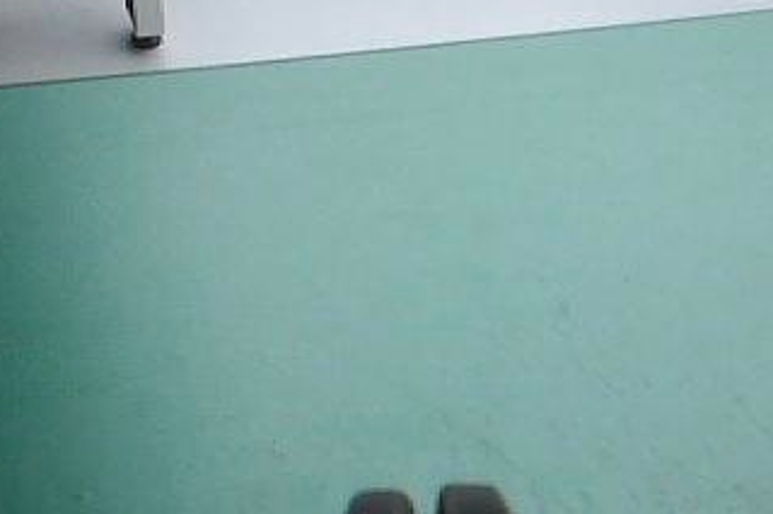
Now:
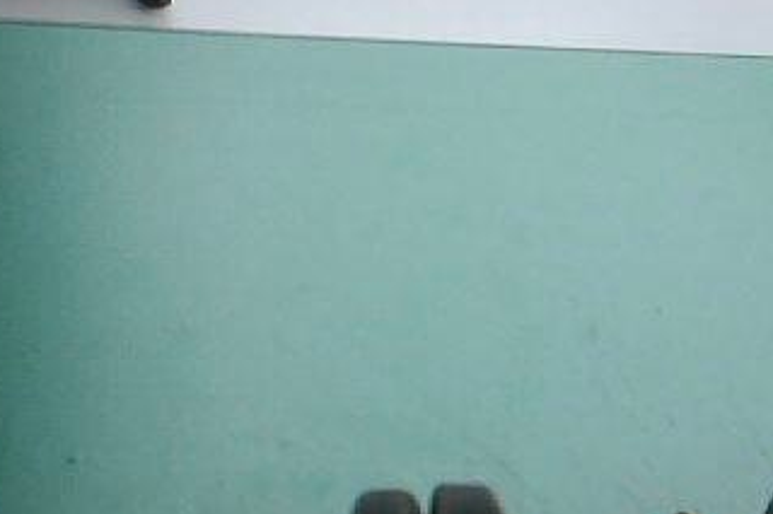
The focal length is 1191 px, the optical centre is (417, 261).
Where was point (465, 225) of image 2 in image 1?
[433, 223]
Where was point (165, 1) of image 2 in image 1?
[156, 41]
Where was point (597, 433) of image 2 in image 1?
[576, 404]
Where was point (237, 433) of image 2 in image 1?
[232, 449]
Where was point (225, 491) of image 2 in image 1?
[226, 504]
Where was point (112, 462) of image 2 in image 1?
[117, 491]
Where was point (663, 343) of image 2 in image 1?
[633, 310]
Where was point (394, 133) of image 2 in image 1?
[358, 145]
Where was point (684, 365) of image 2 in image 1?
[656, 328]
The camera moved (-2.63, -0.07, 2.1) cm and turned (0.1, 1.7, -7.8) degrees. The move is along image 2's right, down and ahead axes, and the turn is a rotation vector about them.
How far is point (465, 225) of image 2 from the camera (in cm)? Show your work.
Same point in image 1: (433, 223)
Lens distortion: small
Without the rotation = (433, 223) rotated by (-0.1, -1.7, 7.8) degrees = (403, 225)
Shift in x = 403 - 465 = -62 px
Pixels from centre = 403 - 417 = -14 px
Depth = (focal length * move right - pixels from centre * move ahead) / shift = (1191 * (-2.63) - (-14) * 2.1) / (-62) = (-3132.33 - (-29.4)) / (-62) = -3102.93 / (-62) = 50.0 cm
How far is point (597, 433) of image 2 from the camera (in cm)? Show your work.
Same point in image 1: (576, 404)
Lens distortion: small
Without the rotation = (576, 404) rotated by (-0.1, -1.7, 7.8) degrees = (519, 423)
Shift in x = 519 - 597 = -78 px
Pixels from centre = 519 - 417 = 102 px
Depth = (focal length * move right - pixels from centre * move ahead) / shift = (1191 * (-2.63) - 102 * 2.1) / (-78) = (-3132.33 - 214.2) / (-78) = -3346.53 / (-78) = 42.9 cm
